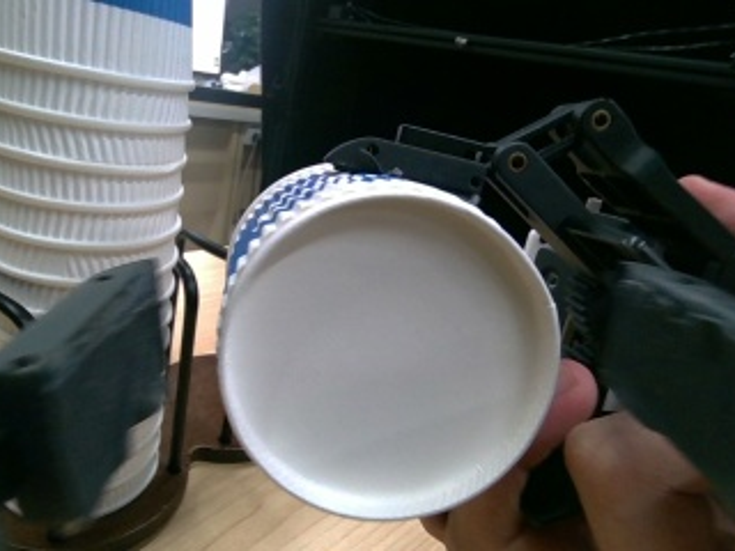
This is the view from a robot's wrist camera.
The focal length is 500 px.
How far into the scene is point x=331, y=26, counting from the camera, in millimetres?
1256 mm
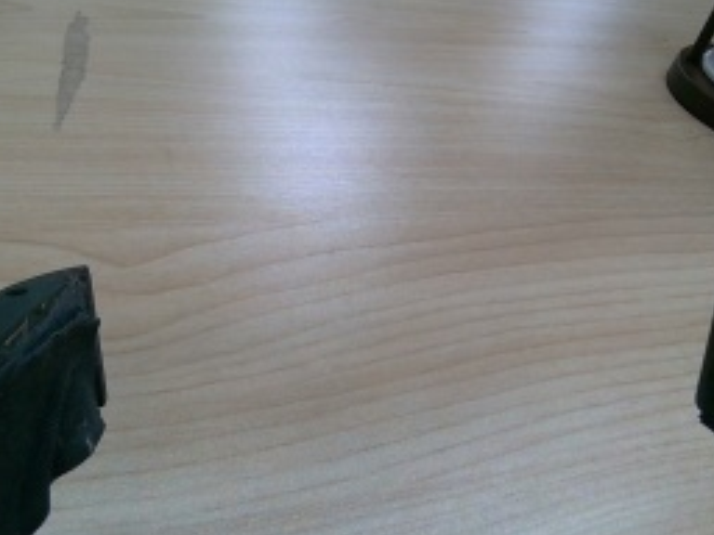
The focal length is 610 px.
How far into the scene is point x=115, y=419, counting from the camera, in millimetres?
128 mm
